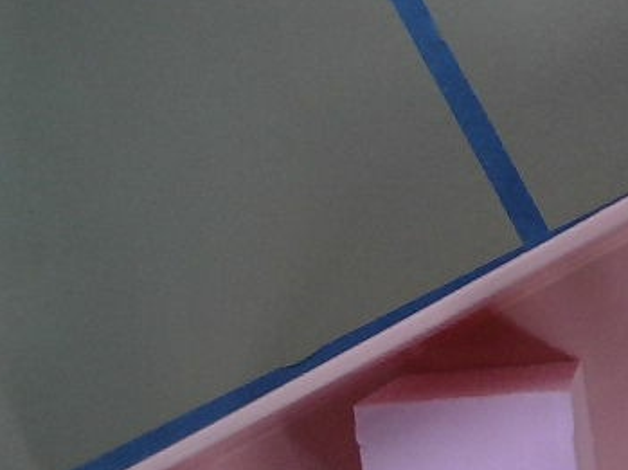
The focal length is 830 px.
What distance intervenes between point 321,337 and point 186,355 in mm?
54

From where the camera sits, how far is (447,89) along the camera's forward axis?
0.287m

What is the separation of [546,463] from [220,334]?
0.462ft

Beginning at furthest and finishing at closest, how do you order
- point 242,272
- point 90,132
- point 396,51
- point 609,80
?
point 90,132 → point 242,272 → point 396,51 → point 609,80

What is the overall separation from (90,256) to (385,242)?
0.391 feet

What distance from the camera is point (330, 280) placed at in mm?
303

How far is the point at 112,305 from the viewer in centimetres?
33.3

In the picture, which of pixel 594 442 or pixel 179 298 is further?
pixel 179 298

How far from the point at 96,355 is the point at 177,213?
6.5 centimetres

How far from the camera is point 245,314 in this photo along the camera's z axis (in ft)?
1.031

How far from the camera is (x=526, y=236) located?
0.279 metres

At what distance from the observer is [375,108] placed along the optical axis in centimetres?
29.6

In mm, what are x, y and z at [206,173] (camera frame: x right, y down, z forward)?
(-40, -23, 319)

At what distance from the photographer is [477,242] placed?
0.933 ft

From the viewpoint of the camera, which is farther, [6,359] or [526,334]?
[6,359]

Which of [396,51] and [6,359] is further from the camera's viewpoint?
[6,359]

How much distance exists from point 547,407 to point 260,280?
128 millimetres

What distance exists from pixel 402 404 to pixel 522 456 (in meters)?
0.035

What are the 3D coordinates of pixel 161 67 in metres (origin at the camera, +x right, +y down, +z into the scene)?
(-0.059, -0.065, 0.325)

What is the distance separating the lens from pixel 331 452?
0.983 feet

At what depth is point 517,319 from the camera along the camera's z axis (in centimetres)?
27.7

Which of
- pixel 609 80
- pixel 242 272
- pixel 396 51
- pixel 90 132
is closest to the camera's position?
pixel 609 80

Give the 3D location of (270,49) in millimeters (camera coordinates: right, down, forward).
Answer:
(-16, -69, 309)
